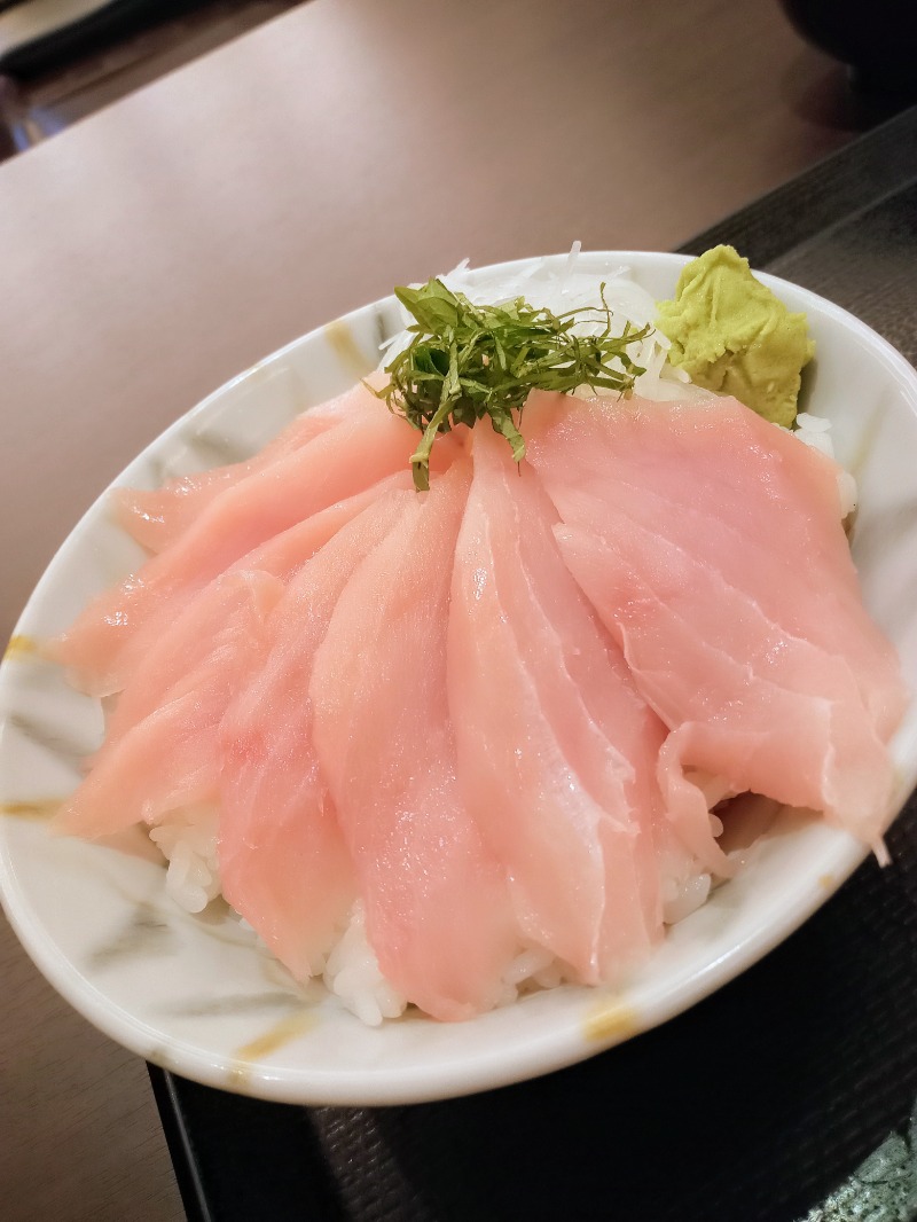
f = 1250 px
What's the depth to the chopped herb garnish? 222 millimeters from the camera.
Of the raw fish fillet located at [413, 767] and the green wasabi mound, which lies nearer to the camera? the raw fish fillet
If I'm looking through this camera, how far away is the surface at [910, 1008]? Around 200 millimeters.
Let me know the depth of the surface at [112, 940]. About 202 millimeters.
Estimate depth: the surface at [446, 626]. Around 212 millimeters.
How distant is the surface at [910, 1008] from the green wasabi mound located at [736, 335]? It comes to 124 millimeters.
How far is the surface at [314, 612] from me, looking through this camera? Roughly 219 millimeters.
